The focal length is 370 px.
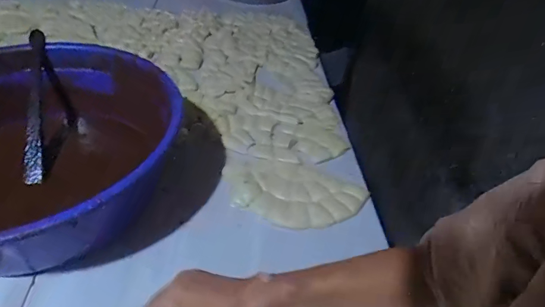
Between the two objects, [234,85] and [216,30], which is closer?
[234,85]

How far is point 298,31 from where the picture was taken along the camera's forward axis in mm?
1135

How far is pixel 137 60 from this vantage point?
2.075ft

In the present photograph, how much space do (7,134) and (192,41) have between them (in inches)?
21.33

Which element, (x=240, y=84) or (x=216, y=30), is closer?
(x=240, y=84)

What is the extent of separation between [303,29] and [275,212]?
75.5 centimetres

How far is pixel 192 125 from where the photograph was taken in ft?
2.386

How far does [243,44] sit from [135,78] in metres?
0.451

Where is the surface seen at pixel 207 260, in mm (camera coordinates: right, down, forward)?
(-113, 187, 649)

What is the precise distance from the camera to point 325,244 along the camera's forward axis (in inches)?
24.63

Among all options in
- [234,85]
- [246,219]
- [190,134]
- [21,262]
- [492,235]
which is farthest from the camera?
[234,85]

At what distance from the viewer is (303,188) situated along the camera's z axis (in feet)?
2.079

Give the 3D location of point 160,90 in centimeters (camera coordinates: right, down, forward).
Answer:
(-19.0, -10.7, 63.7)

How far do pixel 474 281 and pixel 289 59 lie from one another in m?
0.756

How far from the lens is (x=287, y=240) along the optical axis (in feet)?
2.064

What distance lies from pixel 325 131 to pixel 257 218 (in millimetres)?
253

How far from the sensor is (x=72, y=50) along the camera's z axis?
64.4cm

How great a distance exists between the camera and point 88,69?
655 mm

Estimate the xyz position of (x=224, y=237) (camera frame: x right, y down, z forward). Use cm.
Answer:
(-8.3, 14.2, 63.6)

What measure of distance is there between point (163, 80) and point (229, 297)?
0.378 m

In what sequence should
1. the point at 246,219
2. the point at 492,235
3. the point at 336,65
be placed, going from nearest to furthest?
the point at 492,235 < the point at 246,219 < the point at 336,65

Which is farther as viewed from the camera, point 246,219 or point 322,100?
point 322,100

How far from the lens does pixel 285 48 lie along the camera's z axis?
1.047 meters
